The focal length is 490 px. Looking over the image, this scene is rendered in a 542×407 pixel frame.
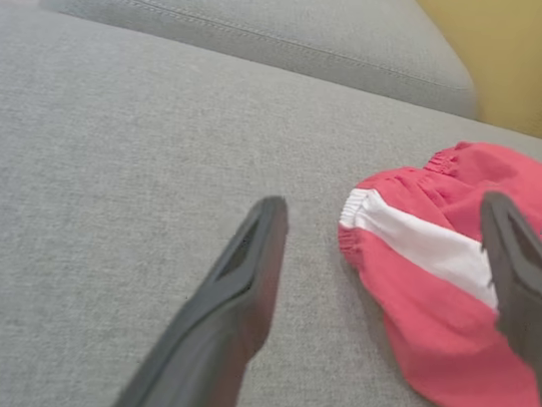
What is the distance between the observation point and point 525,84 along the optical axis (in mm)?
642

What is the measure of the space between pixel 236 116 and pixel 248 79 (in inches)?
2.90

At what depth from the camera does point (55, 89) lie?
300 mm

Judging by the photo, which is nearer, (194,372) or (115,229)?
(194,372)

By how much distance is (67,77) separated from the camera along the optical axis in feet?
1.030

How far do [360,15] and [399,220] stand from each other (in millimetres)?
498

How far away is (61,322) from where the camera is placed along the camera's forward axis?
19.7 cm

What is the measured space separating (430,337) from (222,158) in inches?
5.97

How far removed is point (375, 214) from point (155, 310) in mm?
101

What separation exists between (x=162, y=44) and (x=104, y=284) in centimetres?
24.9

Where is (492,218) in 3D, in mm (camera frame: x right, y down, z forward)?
(43, 3, 91)

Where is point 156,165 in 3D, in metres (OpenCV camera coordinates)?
(-0.057, -0.020, 0.270)

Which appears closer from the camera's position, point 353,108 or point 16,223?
point 16,223

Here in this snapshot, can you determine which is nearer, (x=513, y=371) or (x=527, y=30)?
(x=513, y=371)

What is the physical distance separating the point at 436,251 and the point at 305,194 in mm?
93

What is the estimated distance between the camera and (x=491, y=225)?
9.0 centimetres

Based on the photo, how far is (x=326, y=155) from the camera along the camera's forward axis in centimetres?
31.7

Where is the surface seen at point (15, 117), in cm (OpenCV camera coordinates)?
(-12.5, -4.4, 27.2)

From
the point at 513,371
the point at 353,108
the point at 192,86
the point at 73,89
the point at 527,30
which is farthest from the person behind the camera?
the point at 527,30

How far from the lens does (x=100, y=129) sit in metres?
0.281

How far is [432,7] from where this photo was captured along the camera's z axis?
897 millimetres

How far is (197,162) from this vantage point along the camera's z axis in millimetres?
280

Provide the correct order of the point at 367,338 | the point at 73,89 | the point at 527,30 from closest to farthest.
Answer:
the point at 367,338
the point at 73,89
the point at 527,30
